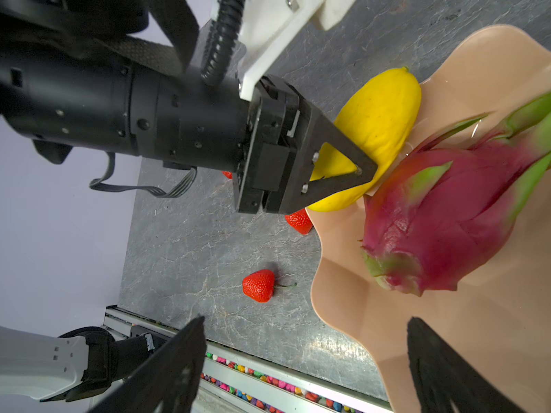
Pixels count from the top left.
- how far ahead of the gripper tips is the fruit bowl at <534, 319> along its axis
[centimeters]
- 4.1 centimeters
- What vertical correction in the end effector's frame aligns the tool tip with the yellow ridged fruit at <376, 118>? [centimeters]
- 6.1 centimeters up
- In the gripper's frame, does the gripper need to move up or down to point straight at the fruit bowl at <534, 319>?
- down
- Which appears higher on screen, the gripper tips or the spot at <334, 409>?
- the gripper tips
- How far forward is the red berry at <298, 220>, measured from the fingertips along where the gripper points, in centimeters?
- 17.4 centimeters
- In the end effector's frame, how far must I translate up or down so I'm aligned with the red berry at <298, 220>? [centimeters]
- 5.7 centimeters down
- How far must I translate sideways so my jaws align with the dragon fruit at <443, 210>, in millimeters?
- 83 millimeters to the right
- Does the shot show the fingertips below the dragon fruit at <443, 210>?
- yes
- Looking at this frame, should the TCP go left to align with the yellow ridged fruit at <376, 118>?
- no
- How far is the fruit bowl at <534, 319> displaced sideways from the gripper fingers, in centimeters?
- 15.6 centimeters to the right
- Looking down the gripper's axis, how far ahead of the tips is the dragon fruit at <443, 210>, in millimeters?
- 57 millimeters
